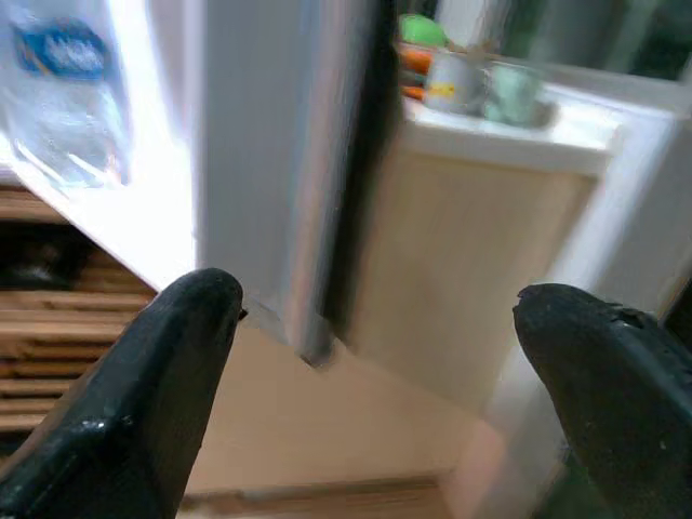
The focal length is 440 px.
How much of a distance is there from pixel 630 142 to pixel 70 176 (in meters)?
0.650

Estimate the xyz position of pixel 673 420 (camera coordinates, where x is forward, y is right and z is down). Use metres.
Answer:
(0.060, 0.045, 0.023)

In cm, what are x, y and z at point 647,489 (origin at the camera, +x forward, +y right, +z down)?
(6.4, 4.4, 3.5)

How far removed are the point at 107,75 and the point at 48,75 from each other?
42 millimetres

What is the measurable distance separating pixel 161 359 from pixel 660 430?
72 millimetres

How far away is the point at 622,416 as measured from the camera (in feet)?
0.224

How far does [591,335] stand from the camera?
7.5cm

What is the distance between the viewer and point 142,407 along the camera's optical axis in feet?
0.189

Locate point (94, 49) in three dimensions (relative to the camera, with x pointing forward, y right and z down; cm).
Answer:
(33.2, -19.2, -15.6)

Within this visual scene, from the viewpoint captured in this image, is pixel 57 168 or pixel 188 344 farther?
pixel 57 168

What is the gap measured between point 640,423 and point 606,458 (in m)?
0.011

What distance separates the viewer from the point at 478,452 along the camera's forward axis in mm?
847

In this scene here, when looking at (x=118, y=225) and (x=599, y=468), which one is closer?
(x=599, y=468)

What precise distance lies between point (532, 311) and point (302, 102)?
17.1 centimetres

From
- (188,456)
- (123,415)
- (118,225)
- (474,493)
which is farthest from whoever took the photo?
(474,493)

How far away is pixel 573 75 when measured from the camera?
30.74 inches

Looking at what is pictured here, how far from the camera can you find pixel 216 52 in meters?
0.195

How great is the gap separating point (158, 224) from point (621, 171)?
573mm

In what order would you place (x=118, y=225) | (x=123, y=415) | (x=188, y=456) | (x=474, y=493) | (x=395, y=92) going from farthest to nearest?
(x=474, y=493), (x=118, y=225), (x=395, y=92), (x=188, y=456), (x=123, y=415)

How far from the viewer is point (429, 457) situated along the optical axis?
85.5cm

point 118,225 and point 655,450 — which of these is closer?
point 655,450

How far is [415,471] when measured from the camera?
0.867 metres

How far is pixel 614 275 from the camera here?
611mm
